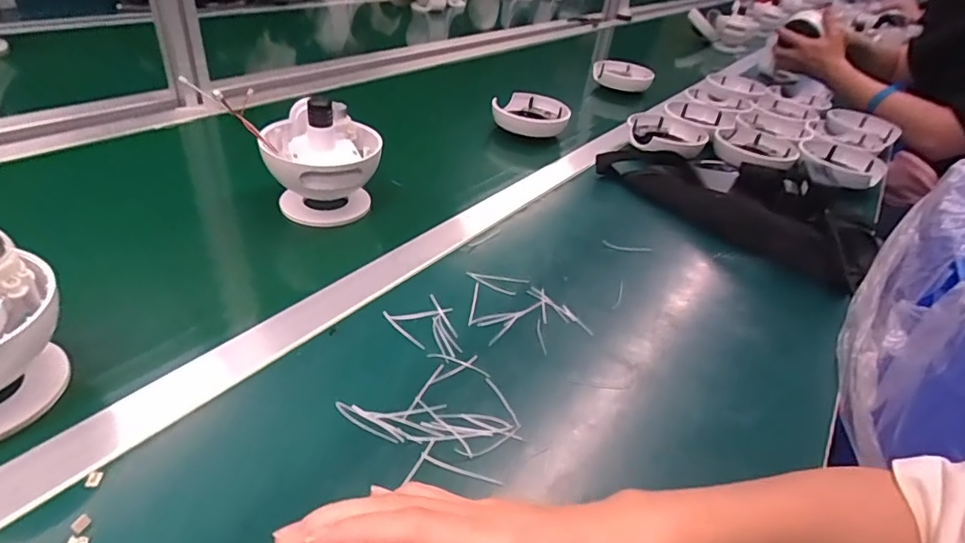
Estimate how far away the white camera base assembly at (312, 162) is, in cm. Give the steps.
Edge pixels: (319, 96), (319, 228)
Actual span ≈ 13.5 cm
Apparent span = 228 - 96 = 132 px
Focal length ≈ 520 px
Distance = focal length · actual span / apparent span = 520 · 13.5 / 132 = 53.2 cm
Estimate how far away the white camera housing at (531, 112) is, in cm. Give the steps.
Edge pixels: (490, 102), (570, 117)
Actual span ≈ 12.5 cm
Apparent span = √((570 - 490)² + (117 - 102)²) = 81 px
Distance = focal length · actual span / apparent span = 520 · 12.5 / 81 = 80.2 cm
